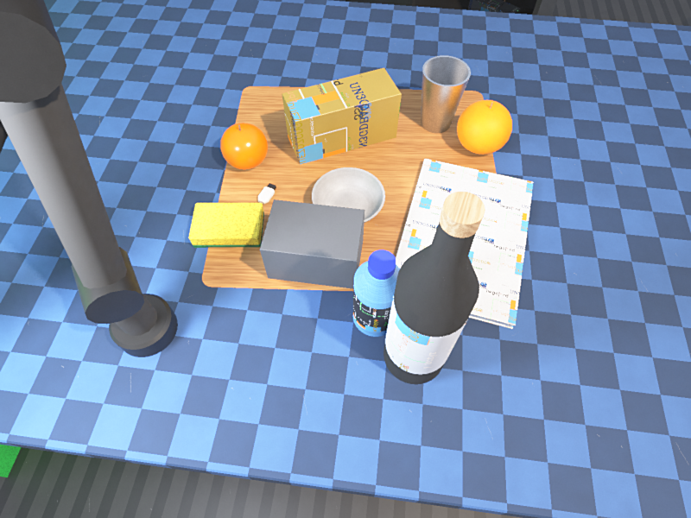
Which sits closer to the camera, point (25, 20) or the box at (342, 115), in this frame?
point (25, 20)

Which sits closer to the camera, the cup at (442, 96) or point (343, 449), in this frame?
point (343, 449)

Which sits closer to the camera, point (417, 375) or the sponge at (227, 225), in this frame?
point (417, 375)

